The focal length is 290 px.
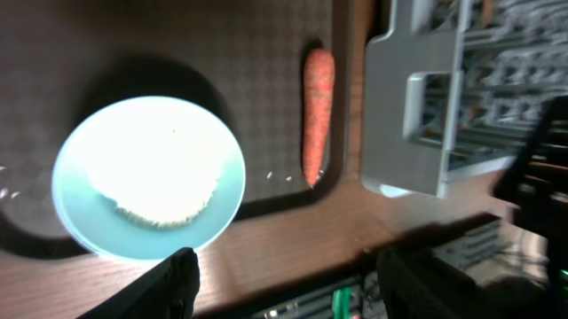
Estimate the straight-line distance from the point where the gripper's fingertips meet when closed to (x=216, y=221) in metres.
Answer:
0.149

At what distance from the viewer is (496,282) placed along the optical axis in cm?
30.8

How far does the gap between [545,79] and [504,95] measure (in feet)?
0.342

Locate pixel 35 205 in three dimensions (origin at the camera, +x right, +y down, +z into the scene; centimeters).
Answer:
(-18.1, 3.2, 20.6)

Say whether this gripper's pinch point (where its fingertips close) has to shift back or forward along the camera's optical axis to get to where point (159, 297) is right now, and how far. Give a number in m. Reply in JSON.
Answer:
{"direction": "back", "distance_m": 0.027}

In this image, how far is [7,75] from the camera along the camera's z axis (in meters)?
0.183

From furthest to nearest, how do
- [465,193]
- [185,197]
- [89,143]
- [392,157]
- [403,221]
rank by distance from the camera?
[465,193], [403,221], [392,157], [185,197], [89,143]

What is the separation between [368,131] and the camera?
1.033 ft

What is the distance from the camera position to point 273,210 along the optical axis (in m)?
0.285

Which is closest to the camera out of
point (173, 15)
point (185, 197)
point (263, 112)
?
point (173, 15)

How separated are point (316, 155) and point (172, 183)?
13.3 centimetres

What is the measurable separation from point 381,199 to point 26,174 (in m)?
0.347

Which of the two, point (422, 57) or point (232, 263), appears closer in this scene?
point (422, 57)

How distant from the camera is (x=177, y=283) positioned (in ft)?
0.261

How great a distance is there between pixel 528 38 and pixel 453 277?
13.17 inches

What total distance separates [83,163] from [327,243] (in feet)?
0.844

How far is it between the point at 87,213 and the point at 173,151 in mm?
73

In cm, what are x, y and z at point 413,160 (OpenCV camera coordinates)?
(11.9, 0.0, 27.1)

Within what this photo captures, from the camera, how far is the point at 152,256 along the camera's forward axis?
0.677 ft

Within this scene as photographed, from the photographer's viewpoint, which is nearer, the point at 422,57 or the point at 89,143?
the point at 89,143

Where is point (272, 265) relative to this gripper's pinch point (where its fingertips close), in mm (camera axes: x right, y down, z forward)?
(-15, 81, 219)

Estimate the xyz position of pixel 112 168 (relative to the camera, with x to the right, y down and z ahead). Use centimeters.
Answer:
(-13.2, 0.6, 21.8)

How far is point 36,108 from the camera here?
0.635 feet

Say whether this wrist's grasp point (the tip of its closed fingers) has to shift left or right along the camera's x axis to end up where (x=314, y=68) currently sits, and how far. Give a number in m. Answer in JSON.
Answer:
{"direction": "right", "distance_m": 0.026}

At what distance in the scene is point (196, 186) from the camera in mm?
247

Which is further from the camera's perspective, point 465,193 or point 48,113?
point 465,193

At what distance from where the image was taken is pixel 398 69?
10.60 inches
